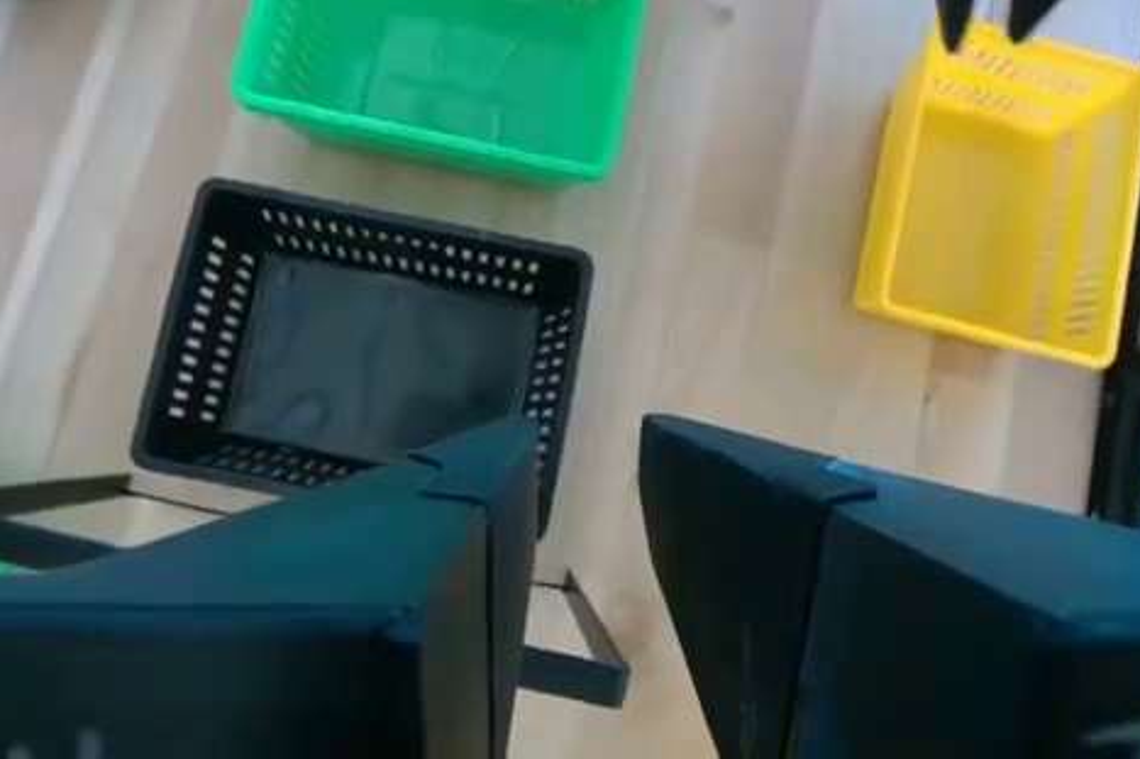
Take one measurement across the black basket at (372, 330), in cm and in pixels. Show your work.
Real size ≈ 16.3 cm
Edge pixels: (164, 320), (569, 400)
Size in the image = √((569 - 164)² + (400 - 320)²) = 413 px
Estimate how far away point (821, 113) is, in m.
0.470
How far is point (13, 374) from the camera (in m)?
0.393
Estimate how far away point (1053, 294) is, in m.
0.415
